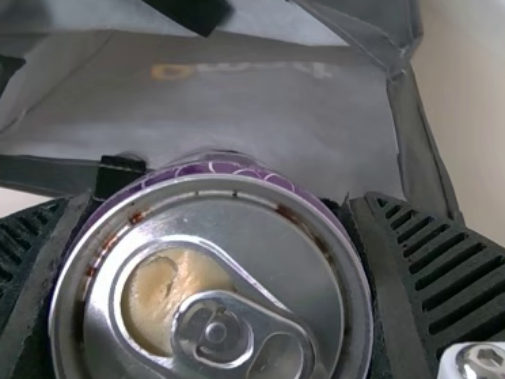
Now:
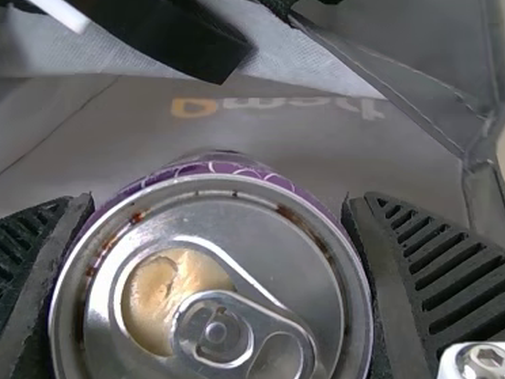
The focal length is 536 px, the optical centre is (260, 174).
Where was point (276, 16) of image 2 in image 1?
out of view
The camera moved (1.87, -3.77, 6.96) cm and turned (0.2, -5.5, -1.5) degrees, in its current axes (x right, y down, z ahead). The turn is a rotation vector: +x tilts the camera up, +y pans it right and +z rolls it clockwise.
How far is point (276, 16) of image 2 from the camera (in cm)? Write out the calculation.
Same point in image 1: out of view, so can't triangulate
Depth ~ 22.3 cm
